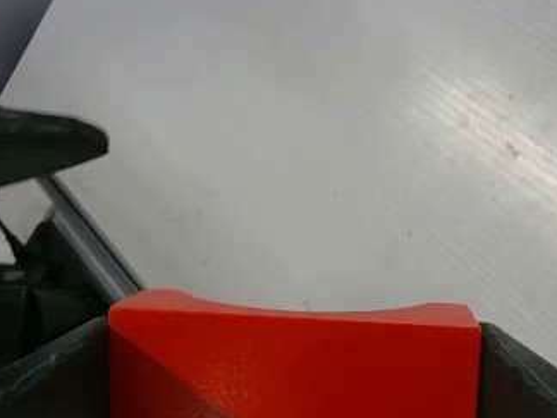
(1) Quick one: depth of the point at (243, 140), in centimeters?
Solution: Depth: 48.9 cm.
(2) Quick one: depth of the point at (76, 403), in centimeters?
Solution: Depth: 12.6 cm.
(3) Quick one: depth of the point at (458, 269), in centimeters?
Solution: Depth: 38.8 cm.
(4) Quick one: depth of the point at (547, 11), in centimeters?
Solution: Depth: 38.3 cm.
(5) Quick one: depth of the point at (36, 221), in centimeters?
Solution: Depth: 59.7 cm.
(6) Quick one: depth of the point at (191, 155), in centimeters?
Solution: Depth: 51.3 cm.
